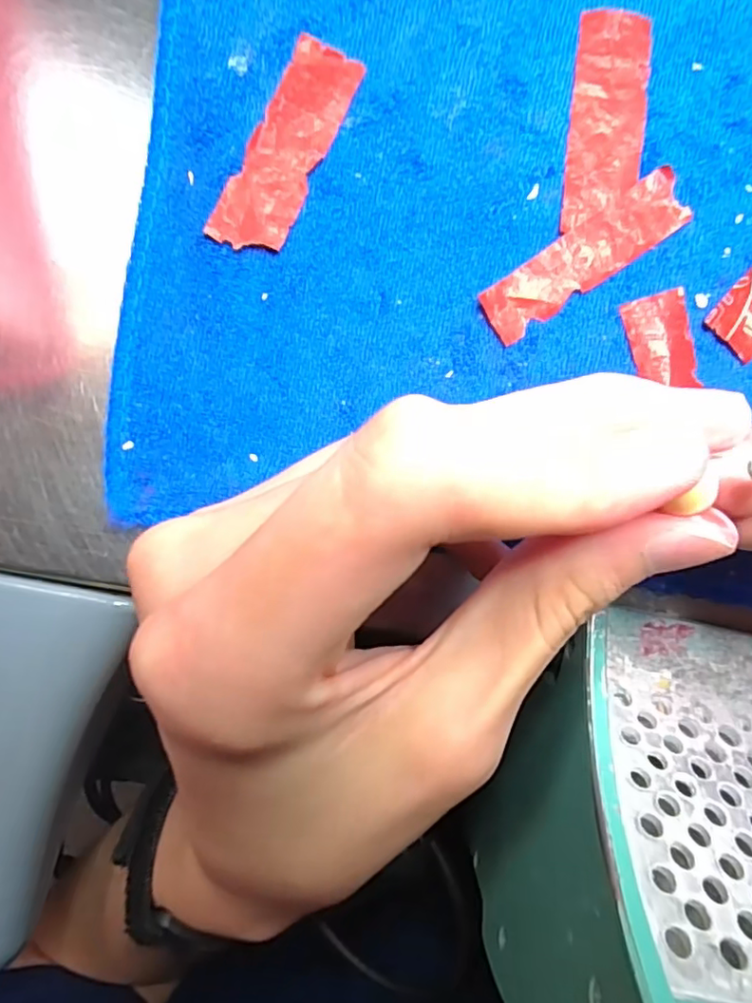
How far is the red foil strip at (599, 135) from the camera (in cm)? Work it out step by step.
Endpoints: (614, 9), (590, 219)
Physical size ≈ 5.5 cm
Apparent size = √((614 - 590)² + (219 - 9)²) = 211 px
Focal length ≈ 570 px
Distance from the camera = focal length · physical size / apparent size = 570 · 5.5 / 211 = 14.9 cm
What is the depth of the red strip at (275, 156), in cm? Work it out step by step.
Endpoints: (336, 49), (236, 250)
Physical size ≈ 5.9 cm
Apparent size = √((336 - 236)² + (250 - 49)²) = 225 px
Distance from the camera = focal length · physical size / apparent size = 570 · 5.9 / 225 = 14.9 cm
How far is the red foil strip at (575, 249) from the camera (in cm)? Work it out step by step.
Endpoints: (488, 325), (674, 194)
Physical size ≈ 6.0 cm
Apparent size = √((674 - 488)² + (325 - 194)²) = 228 px
Distance from the camera = focal length · physical size / apparent size = 570 · 6.0 / 228 = 15.0 cm
